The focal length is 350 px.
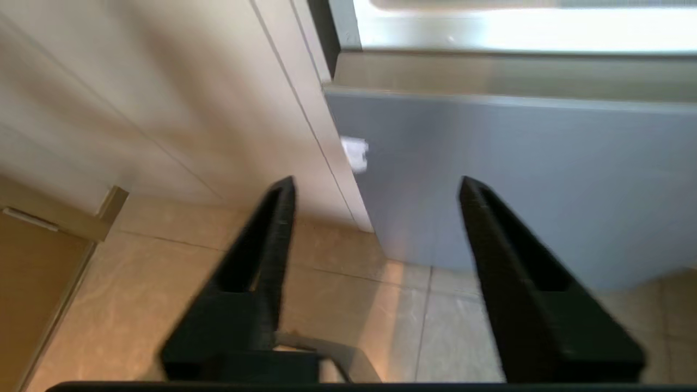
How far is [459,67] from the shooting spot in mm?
403

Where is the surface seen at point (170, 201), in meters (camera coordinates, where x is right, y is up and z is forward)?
(-0.703, -0.022, 1.390)

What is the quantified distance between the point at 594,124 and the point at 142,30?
2.054ft

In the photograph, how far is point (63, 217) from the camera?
1217 mm

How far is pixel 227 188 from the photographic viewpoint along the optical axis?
1098mm

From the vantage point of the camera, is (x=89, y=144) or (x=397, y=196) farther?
(x=89, y=144)

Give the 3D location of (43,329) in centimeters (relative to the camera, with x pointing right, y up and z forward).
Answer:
(-106.0, -46.6, 121.9)

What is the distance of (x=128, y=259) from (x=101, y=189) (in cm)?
29.0

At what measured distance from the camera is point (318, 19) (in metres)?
0.459

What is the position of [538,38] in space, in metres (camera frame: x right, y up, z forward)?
(0.206, 0.171, 0.383)

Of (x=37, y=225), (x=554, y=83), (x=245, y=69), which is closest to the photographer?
(x=554, y=83)

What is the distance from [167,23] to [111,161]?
79.9 cm

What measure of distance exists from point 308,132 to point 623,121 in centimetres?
49.6

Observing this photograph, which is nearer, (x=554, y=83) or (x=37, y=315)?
(x=554, y=83)

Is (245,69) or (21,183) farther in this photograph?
(21,183)

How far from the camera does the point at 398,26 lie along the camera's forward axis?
0.414 m

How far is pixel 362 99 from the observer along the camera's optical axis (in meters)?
0.435

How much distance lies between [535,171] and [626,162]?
0.103 metres

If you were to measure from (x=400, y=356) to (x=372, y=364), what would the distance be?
0.085 meters

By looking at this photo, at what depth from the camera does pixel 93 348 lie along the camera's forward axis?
1.210 meters

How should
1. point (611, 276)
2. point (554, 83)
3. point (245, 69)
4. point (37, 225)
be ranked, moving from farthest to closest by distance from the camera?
1. point (37, 225)
2. point (611, 276)
3. point (245, 69)
4. point (554, 83)

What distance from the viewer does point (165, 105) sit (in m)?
0.724

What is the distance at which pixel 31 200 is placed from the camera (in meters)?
1.112
